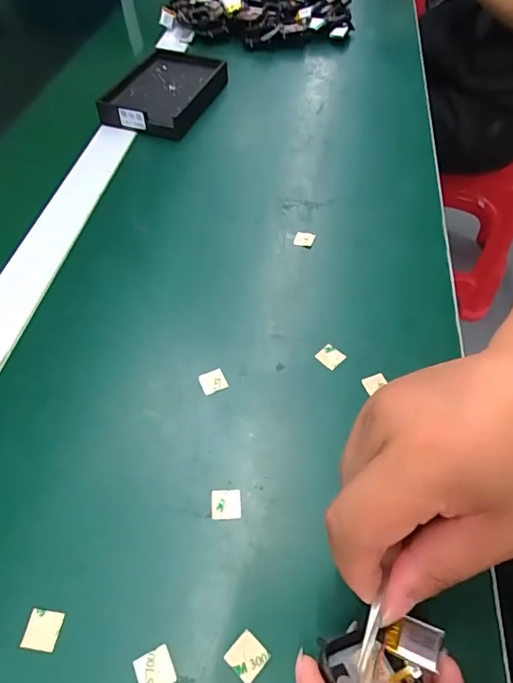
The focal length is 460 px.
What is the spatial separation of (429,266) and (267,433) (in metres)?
0.188

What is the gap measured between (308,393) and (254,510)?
0.262 feet

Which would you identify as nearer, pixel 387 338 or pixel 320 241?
pixel 387 338

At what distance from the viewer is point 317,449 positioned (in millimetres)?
263

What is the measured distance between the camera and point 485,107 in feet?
2.757

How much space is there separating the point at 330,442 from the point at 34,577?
6.59 inches

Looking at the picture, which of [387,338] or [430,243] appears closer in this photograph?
[387,338]

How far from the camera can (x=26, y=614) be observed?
215 mm

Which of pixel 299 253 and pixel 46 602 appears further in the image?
pixel 299 253

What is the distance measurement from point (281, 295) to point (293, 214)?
0.312ft

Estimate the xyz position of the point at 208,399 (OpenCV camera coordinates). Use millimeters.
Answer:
(-30, 36, 284)

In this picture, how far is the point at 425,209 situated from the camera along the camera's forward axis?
391 mm

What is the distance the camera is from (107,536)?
0.237 meters

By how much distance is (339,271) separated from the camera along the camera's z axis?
0.350 metres

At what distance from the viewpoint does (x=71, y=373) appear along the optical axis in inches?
11.75

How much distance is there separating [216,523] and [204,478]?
2.6cm

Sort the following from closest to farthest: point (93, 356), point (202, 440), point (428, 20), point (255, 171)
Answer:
point (202, 440)
point (93, 356)
point (255, 171)
point (428, 20)

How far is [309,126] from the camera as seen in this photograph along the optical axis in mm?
475

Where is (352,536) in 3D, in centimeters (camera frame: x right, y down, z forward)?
(3.5, 7.1, 16.6)

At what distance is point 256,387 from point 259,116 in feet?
1.060

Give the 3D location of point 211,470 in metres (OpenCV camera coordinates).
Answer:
(-0.025, 0.073, 0.258)

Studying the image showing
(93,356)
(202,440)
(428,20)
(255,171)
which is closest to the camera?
(202,440)

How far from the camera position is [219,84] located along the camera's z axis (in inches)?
20.14
